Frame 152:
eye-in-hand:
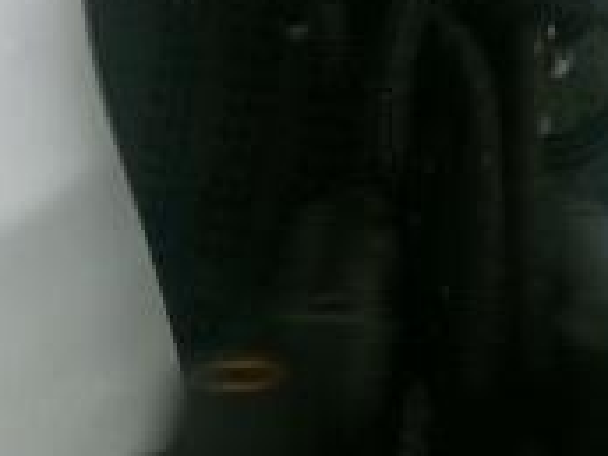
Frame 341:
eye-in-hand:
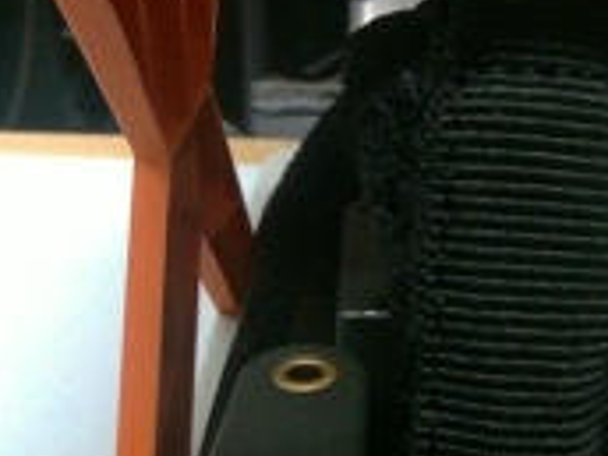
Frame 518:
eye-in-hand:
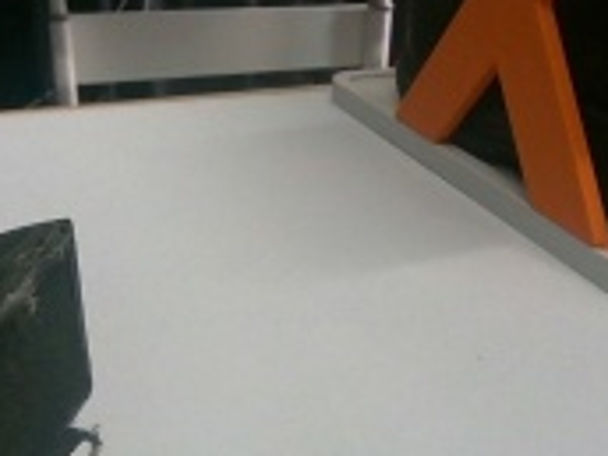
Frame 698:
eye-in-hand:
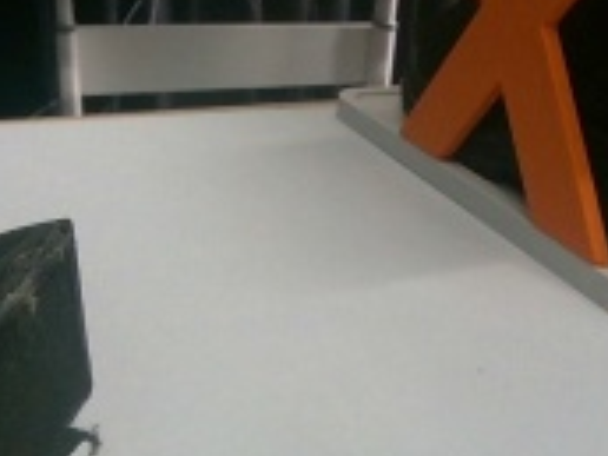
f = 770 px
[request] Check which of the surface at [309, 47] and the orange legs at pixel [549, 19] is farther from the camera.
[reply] surface at [309, 47]
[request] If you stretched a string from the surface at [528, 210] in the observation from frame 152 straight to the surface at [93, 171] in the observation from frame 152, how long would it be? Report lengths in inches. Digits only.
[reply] 4.3
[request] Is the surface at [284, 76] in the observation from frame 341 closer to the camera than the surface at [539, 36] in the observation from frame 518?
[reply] no
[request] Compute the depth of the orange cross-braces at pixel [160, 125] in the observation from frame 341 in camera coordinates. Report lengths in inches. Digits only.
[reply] 4.6
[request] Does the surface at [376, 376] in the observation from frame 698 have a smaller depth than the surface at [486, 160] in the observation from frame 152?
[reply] no
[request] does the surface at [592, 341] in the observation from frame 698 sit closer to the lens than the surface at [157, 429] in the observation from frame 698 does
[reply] no
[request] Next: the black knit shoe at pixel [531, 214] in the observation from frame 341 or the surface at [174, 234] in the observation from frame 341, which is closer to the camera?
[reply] black knit shoe at pixel [531, 214] in the observation from frame 341
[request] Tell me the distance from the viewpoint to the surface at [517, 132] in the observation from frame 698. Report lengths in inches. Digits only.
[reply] 11.6
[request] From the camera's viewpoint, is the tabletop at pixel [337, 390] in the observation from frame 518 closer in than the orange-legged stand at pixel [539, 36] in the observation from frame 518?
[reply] yes
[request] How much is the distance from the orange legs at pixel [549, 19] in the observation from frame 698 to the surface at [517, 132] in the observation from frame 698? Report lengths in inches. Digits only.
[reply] 1.8
